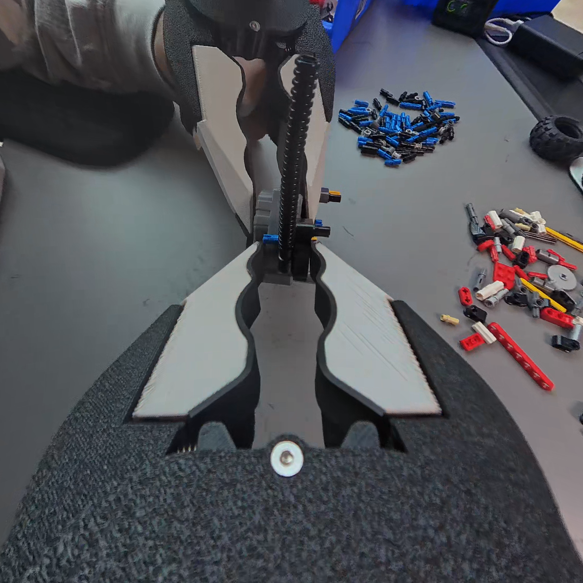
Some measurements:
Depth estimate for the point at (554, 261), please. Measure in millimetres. 251mm
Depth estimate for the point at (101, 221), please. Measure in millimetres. 231mm
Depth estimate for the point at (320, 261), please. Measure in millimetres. 119mm
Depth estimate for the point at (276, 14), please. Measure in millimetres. 152mm
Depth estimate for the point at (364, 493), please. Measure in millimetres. 50mm
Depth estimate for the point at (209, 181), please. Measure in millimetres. 258mm
